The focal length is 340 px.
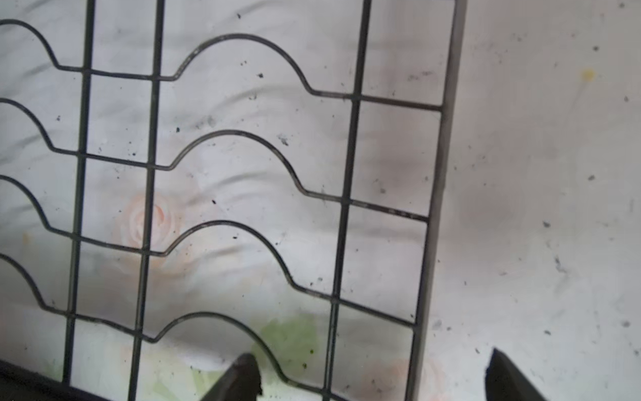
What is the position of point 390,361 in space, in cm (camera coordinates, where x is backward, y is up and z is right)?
(-15.1, -6.5, 3.2)

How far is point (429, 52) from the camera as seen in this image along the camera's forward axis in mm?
130

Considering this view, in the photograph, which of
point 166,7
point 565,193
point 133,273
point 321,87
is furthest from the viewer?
point 133,273

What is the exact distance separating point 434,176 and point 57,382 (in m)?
0.24

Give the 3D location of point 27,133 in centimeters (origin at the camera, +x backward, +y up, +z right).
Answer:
(-21.1, 3.6, -15.7)

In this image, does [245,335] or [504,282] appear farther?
[245,335]

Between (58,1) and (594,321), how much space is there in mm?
284

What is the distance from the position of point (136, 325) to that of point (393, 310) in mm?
138

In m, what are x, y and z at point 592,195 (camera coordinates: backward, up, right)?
(-0.115, 0.001, 0.103)

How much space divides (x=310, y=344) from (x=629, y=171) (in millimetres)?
148

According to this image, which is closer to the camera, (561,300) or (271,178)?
(561,300)

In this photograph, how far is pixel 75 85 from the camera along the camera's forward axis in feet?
0.64

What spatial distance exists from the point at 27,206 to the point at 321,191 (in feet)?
0.57

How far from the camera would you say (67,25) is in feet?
0.63

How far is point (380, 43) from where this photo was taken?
0.14m

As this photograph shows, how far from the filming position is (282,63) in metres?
0.15

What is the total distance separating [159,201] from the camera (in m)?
0.18

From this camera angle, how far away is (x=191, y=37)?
16.6 centimetres

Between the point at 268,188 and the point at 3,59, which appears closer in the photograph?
the point at 268,188

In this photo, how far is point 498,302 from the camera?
5.18 inches

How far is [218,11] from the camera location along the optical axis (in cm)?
16.0

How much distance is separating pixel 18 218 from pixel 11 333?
0.07 metres

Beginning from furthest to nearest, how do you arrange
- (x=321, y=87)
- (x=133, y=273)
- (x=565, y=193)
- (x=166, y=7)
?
(x=133, y=273)
(x=166, y=7)
(x=321, y=87)
(x=565, y=193)
